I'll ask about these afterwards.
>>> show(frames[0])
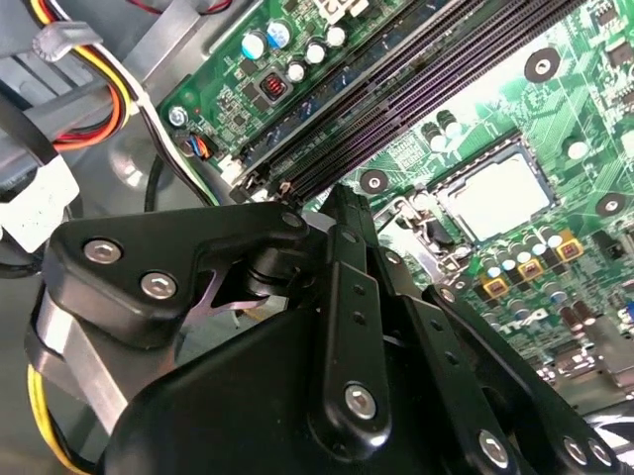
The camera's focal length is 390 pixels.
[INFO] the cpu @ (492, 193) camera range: 16.5 cm.
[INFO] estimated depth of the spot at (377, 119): 15.1 cm.
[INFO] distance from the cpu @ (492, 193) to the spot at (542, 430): 10.5 cm.
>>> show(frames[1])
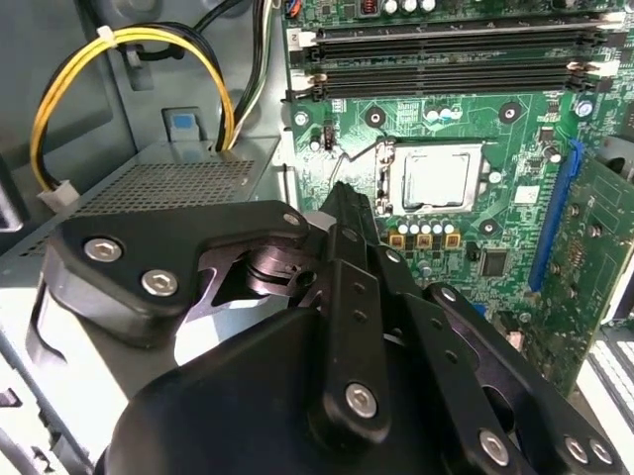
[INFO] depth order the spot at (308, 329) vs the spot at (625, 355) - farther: The spot at (625, 355).
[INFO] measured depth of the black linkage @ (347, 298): 8.8 cm.
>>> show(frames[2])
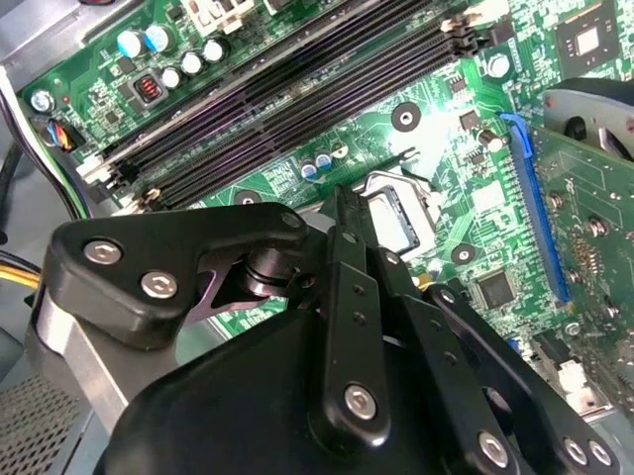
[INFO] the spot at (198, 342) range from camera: 19.4 cm.
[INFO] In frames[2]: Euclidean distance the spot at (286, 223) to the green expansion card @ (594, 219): 10.3 cm.
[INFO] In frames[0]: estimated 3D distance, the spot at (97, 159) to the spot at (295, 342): 15.3 cm.
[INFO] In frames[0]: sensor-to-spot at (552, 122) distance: 15.3 cm.
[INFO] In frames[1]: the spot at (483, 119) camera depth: 22.2 cm.
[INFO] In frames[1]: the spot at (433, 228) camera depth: 25.5 cm.
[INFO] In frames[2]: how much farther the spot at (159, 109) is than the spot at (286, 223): 3.6 cm.
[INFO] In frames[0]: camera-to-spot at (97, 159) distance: 18.1 cm.
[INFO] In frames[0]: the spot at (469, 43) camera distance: 13.6 cm.
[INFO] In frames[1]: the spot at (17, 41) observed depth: 16.8 cm.
